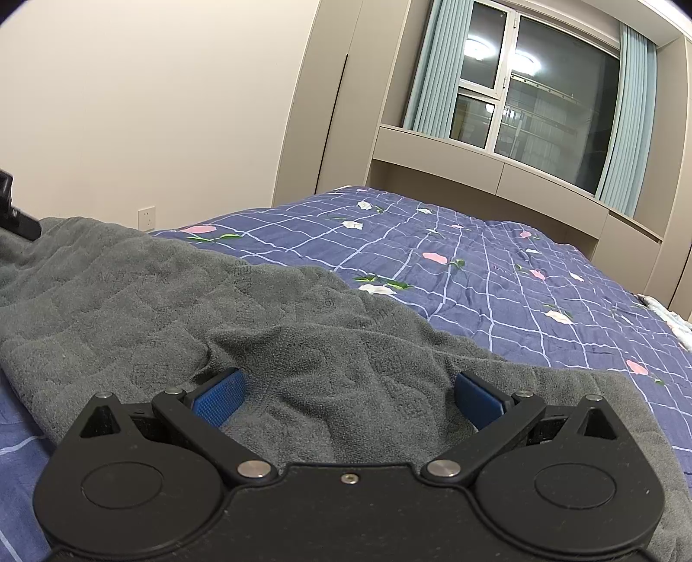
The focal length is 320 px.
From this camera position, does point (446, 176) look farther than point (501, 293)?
Yes

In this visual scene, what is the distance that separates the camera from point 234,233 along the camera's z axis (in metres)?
0.39

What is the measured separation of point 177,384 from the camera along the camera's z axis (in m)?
0.14

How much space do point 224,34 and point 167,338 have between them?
4.644 ft

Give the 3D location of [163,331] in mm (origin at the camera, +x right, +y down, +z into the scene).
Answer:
(-112, 21, 168)

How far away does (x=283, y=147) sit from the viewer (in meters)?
1.73

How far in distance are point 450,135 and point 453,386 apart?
2.31 m

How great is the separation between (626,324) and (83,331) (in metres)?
0.75

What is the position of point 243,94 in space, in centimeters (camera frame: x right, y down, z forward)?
(-50.3, -94.6, 122.8)

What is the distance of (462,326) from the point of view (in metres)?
0.31

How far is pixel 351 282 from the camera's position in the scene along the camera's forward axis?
34.5 centimetres

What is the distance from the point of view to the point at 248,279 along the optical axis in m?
0.22

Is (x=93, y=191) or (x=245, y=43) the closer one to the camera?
(x=93, y=191)

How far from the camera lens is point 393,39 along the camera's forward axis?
1328mm

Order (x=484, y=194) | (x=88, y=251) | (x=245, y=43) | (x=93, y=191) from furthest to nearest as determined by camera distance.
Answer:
(x=484, y=194) > (x=245, y=43) > (x=93, y=191) > (x=88, y=251)

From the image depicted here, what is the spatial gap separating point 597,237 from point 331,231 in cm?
165.7

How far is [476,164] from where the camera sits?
148.4 centimetres

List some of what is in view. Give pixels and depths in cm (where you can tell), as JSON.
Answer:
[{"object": "window", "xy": [541, 100]}, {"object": "grey fleece pants", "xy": [130, 294], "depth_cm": 18.1}, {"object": "blue flowered quilt", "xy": [476, 268], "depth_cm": 51.1}]
